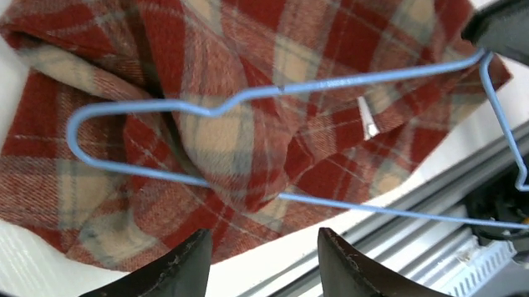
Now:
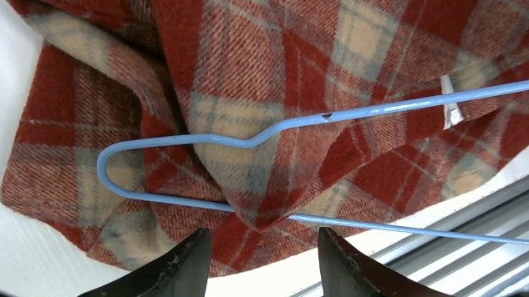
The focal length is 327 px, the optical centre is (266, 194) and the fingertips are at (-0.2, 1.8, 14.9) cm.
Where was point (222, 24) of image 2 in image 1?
[200, 40]
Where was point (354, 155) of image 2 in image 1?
[304, 157]
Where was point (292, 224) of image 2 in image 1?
[248, 223]
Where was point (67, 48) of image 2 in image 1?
[54, 73]
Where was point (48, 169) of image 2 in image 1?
[31, 178]
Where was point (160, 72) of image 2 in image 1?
[139, 89]
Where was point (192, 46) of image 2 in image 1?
[179, 56]
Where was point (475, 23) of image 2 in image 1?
[378, 59]
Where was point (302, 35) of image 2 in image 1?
[251, 61]
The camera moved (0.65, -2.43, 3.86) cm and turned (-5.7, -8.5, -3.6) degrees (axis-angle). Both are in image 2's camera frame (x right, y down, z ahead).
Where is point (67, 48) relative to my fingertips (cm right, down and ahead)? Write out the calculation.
Same point in image 1: (54, 73)
Lens distortion: small
With the camera's turn undone = (54, 73) rotated by (5.7, 8.5, 3.6) degrees = (118, 34)
Parallax in x = 118 - 67 = 51 px
Pixels from centre = 118 - 266 = -148 px
Depth = (focal length * move right - pixels from centre * move ahead) / parallax = (327 * 0.65 - (-148) * 3.86) / 51 = (212.55 - (-571.28)) / 51 = 783.83 / 51 = 15.4 cm
Right of the camera = (x - centre x) * depth / focal length = (67 - 266) * 15.4 / 327 = -9.4 cm
Down from the camera = (y - centre y) * depth / focal length = (48 - 194) * 15.4 / 327 = -6.9 cm
Offset = (right, down, depth) - fingertips = (-9.4, -6.9, 15.4) - (-0.2, 1.8, 14.9) = (-9.2, -8.7, 0.5) cm
Between the fingers? no
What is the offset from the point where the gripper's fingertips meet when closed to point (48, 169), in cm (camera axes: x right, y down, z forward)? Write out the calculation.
Same point in image 1: (31, 178)
Lens distortion: small
With the camera's turn undone = (31, 178) rotated by (5.7, 8.5, 3.6) degrees = (98, 136)
Parallax in x = 98 - 48 = 50 px
Pixels from centre = 98 - 266 = -168 px
Depth = (focal length * move right - pixels from centre * move ahead) / parallax = (327 * 0.65 - (-168) * 3.86) / 50 = (212.55 - (-648.48)) / 50 = 861.03 / 50 = 17.2 cm
Right of the camera = (x - centre x) * depth / focal length = (48 - 266) * 17.2 / 327 = -11.5 cm
Down from the camera = (y - centre y) * depth / focal length = (169 - 194) * 17.2 / 327 = -1.3 cm
Offset = (right, down, depth) - fingertips = (-11.5, -1.3, 17.2) - (-0.2, 1.8, 14.9) = (-11.3, -3.1, 2.3) cm
Between the fingers? no
